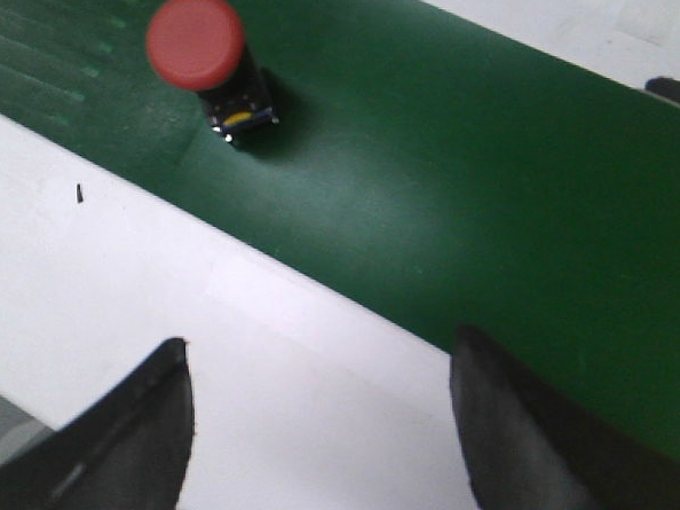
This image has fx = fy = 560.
(1) Is the green conveyor belt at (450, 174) left or right of the gripper, and by how much, in centimeters? Answer in JSON. Positive means right.
Solution: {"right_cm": 6.0}
(2) Before grasping the red button, should you move the gripper right? Answer in JSON.
Solution: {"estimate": false}
(3) how far do the fingers have to go forward to get to the red button
Measure in centimeters. Answer in JSON.
Solution: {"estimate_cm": 11.9}
